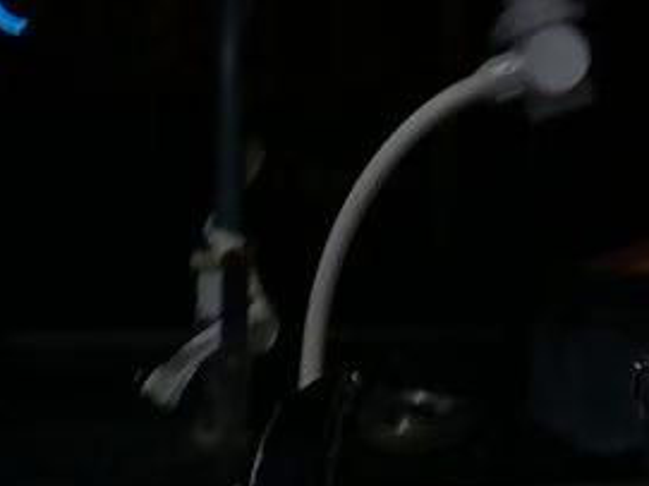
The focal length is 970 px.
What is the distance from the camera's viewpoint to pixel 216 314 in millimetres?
503

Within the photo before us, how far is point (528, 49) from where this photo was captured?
0.420 meters

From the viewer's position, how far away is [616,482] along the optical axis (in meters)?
0.524

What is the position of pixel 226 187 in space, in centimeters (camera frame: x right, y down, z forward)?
(-4.9, -2.8, 50.7)

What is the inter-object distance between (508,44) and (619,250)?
19.1 cm

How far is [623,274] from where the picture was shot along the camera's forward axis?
526 mm

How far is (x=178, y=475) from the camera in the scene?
1.676 feet

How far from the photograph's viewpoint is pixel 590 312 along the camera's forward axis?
1.747ft

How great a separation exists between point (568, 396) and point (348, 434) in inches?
19.05

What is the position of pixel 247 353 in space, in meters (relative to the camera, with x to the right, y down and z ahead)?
(-0.036, 0.054, 0.483)

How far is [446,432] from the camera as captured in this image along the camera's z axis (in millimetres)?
548

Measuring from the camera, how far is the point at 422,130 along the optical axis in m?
0.426

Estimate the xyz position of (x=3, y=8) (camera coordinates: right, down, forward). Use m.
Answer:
(-0.167, -0.123, 0.530)

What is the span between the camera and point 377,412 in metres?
0.557
